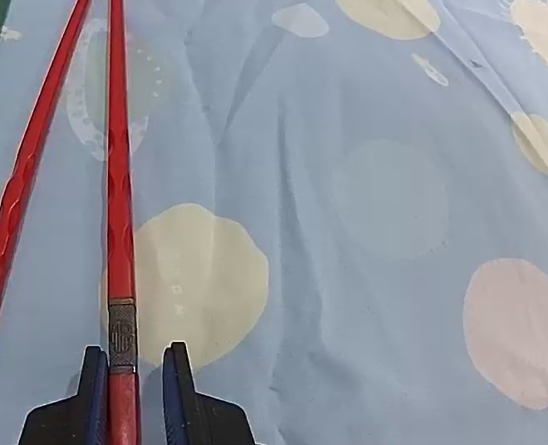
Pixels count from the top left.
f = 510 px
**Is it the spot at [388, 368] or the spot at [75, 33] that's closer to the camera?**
Of the spot at [388, 368] and the spot at [75, 33], the camera is closer to the spot at [388, 368].

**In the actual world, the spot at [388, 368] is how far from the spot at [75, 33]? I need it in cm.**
The straight-line distance between the spot at [388, 368] and the spot at [75, 33] is 16.7 centimeters.

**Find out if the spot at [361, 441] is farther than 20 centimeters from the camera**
No

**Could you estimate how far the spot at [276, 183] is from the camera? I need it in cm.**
Along the camera's viewing axis, the spot at [276, 183] is 16.0 centimeters out.

